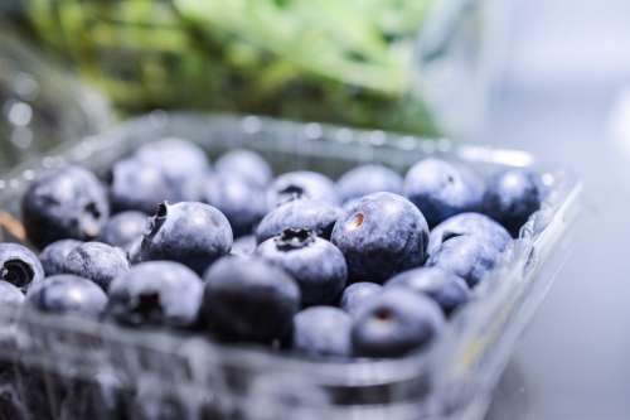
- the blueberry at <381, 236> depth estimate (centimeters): 22
